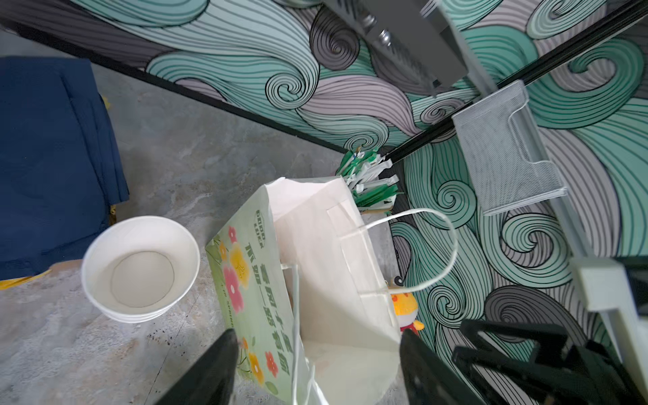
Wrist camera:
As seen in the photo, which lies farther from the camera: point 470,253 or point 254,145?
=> Farther: point 470,253
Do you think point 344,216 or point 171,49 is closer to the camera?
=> The closer one is point 344,216.
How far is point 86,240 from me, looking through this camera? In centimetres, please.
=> Roughly 27.3 cm from the viewpoint.
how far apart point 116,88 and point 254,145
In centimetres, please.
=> That's roughly 25.5 cm.
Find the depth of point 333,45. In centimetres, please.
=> Looks like 47.5 cm.
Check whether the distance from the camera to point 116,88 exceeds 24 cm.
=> Yes
